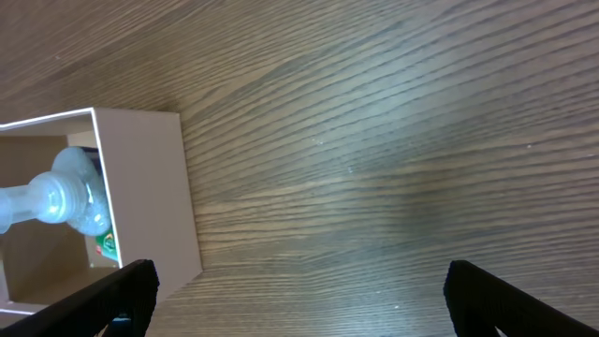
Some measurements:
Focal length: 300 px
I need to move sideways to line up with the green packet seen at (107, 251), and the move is 0.225 m to the left.
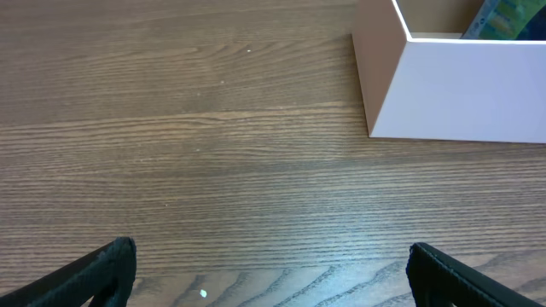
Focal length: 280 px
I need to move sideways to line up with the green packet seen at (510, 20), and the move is 0.224 m to the right.
